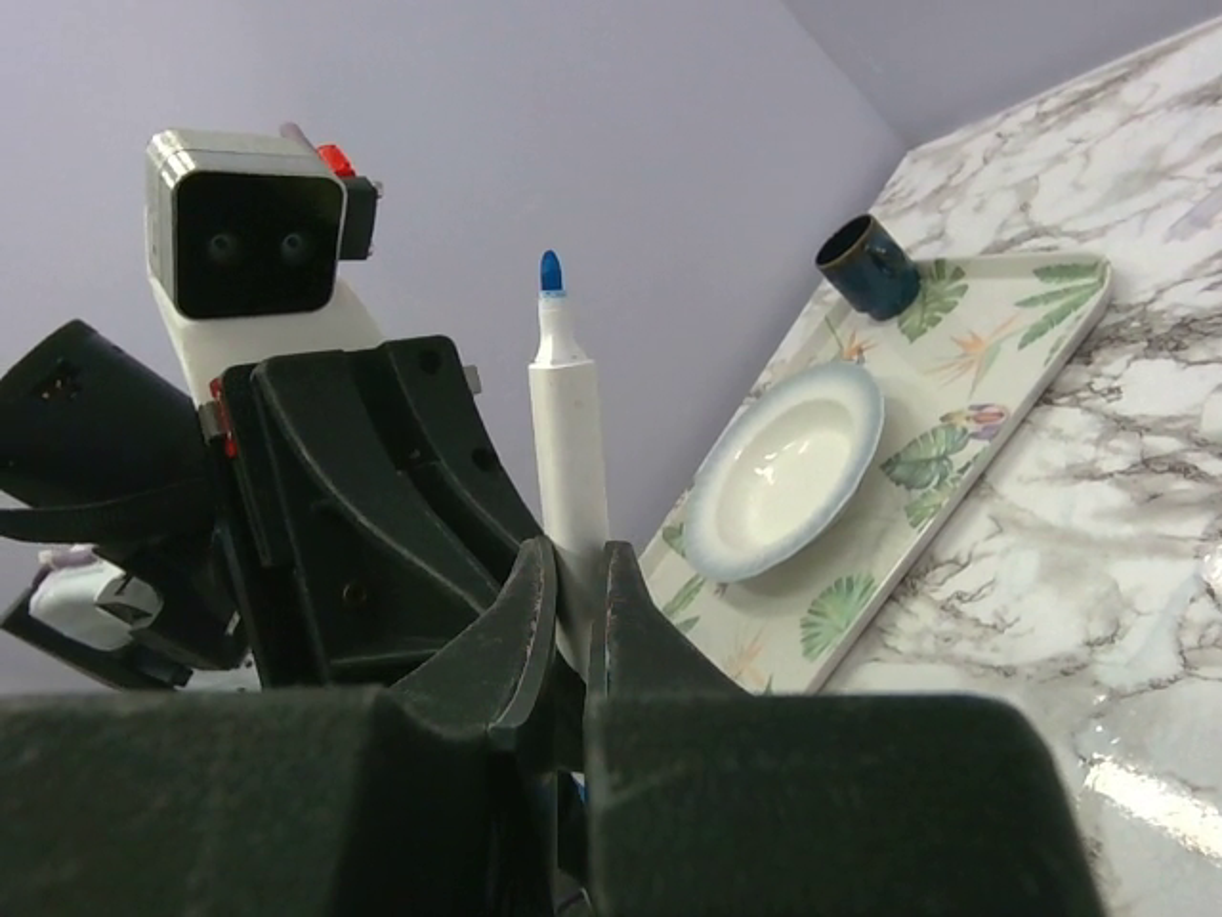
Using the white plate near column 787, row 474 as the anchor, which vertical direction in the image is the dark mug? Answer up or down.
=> up
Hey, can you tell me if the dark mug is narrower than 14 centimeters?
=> Yes.
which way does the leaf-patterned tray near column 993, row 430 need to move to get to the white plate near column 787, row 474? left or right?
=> left
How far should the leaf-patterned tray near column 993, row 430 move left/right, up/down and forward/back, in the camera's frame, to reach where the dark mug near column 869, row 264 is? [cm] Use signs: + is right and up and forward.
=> -3.3, 15.0, 14.8
